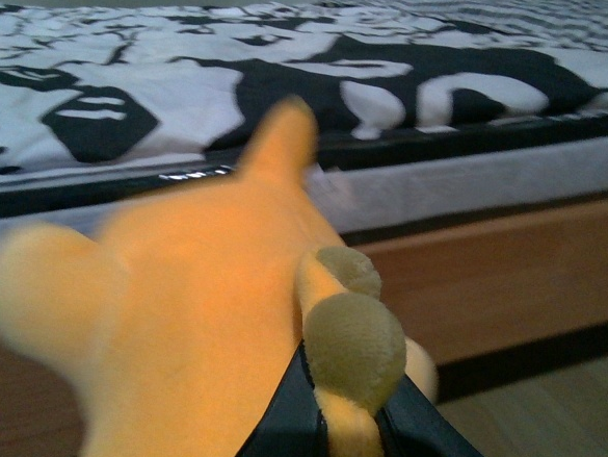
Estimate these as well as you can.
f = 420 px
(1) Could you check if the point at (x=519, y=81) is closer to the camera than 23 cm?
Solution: Nope
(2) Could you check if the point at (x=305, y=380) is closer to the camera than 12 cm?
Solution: Yep
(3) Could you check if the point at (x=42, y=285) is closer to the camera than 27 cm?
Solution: Yep
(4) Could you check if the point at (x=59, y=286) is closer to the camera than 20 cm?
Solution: Yep
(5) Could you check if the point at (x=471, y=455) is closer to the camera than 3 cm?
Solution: Nope
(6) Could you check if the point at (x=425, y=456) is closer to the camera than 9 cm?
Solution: Yep
